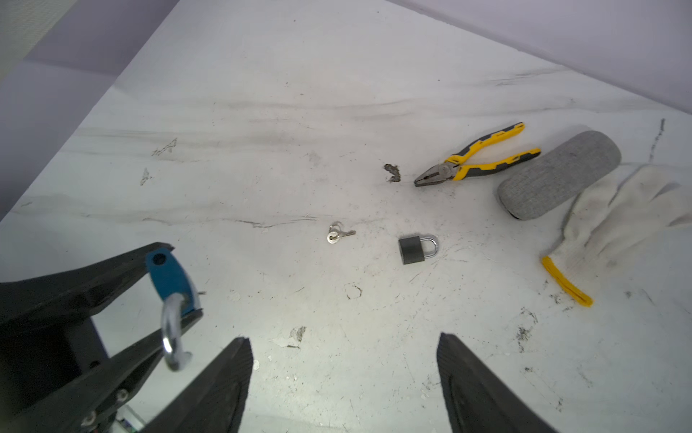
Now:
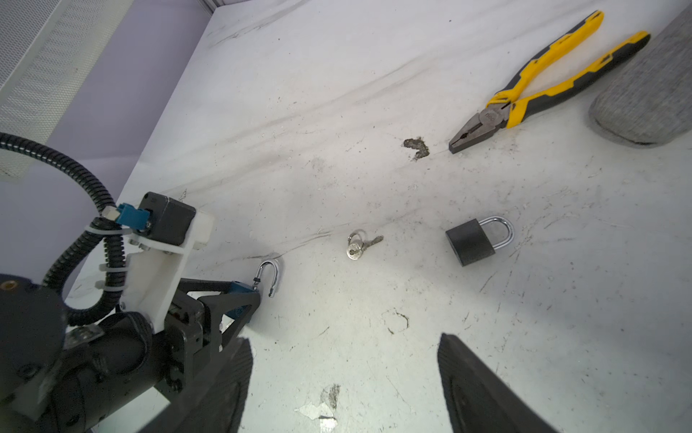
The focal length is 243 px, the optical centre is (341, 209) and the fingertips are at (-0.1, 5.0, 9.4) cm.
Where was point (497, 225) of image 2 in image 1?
[430, 243]
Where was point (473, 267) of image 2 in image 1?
[409, 266]
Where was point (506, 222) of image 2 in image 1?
[435, 243]
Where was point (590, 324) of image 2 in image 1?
[461, 310]
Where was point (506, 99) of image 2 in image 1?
[457, 162]
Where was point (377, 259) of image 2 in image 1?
[348, 247]
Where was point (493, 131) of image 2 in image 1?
[444, 180]
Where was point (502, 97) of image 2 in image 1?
[455, 160]
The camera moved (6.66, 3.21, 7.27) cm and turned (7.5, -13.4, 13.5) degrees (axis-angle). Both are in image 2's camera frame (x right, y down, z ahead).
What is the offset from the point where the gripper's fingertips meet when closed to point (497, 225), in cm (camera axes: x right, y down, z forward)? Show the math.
Match in image 1: (430, 243)
Lens distortion: small, but non-square pixels can throw off triangulation
Depth by eye ≈ 21.7 cm
Right of the camera = (x - centre x) × depth / focal length = (497 - 341) × 21.7 / 243 = 13.9 cm
Down from the camera = (y - centre y) × depth / focal length = (225 - 209) × 21.7 / 243 = 1.4 cm
From the fingertips = (right, down, depth) - fingertips = (13.9, 1.4, 21.7) - (-0.1, 5.0, 9.4) = (14.0, -3.6, 12.3) cm
Would the fingertips close on that exact spot? no
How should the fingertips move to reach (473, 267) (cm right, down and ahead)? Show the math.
Match in image 1: (409, 266)
Lens distortion: small, but non-square pixels can throw off triangulation
Depth by eye ≈ 21.4 cm
Right of the camera ≈ 11.6 cm
Down from the camera ≈ 4.8 cm
From the fingertips = (right, down, depth) - fingertips = (11.6, 4.8, 21.4) - (-0.1, 5.0, 9.4) = (11.7, -0.2, 12.0) cm
Would the fingertips close on that exact spot? no
